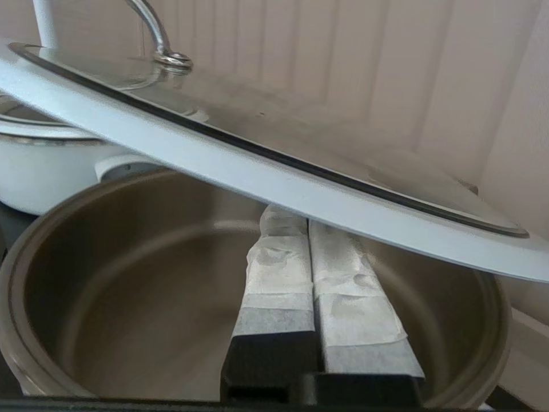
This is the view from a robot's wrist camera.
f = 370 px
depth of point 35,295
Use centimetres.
21.8

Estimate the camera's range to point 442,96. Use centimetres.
38.3

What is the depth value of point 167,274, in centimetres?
36.4

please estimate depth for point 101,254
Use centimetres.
31.7

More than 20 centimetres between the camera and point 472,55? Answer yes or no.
yes

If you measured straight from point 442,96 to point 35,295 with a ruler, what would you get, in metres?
0.396

